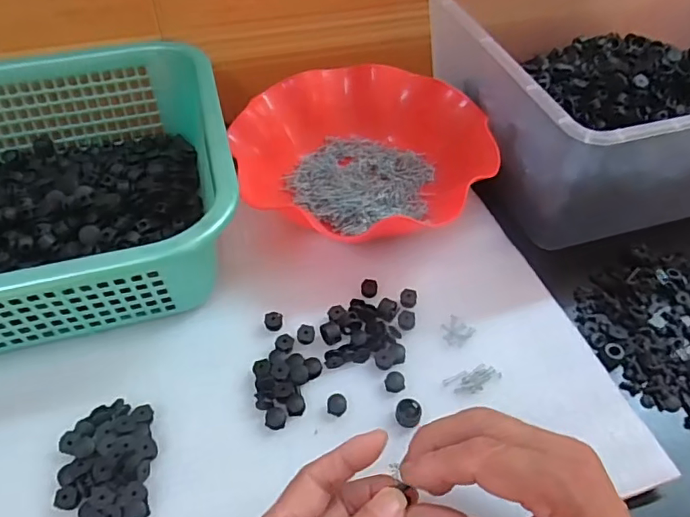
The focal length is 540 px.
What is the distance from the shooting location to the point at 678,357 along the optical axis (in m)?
0.398

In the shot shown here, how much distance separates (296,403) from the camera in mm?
364

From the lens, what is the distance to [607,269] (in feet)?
1.503

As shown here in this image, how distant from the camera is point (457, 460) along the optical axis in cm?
24.7

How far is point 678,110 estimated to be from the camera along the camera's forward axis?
501mm

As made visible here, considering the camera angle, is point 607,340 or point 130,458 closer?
point 130,458

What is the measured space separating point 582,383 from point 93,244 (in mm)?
380

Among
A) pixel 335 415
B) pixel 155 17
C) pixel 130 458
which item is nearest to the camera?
pixel 130 458

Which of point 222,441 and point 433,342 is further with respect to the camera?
point 433,342

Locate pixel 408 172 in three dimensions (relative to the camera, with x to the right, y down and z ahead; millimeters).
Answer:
(61, -83, 516)

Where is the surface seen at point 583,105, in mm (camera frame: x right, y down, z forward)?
(228, -146, 512)

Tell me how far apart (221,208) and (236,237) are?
0.112 m

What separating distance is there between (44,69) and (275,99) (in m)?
0.217

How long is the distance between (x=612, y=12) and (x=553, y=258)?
372 mm

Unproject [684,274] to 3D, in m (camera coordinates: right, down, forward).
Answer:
(0.282, 0.013, 0.446)

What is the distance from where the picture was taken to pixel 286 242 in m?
0.475

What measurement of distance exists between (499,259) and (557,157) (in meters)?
0.095

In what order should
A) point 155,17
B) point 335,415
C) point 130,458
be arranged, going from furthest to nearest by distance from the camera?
point 155,17 → point 335,415 → point 130,458

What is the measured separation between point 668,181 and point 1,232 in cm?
54.6

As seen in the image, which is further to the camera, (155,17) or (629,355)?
(155,17)

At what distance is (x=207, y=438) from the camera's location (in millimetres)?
352

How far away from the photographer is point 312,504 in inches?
10.75

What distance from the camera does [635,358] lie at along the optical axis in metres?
0.397
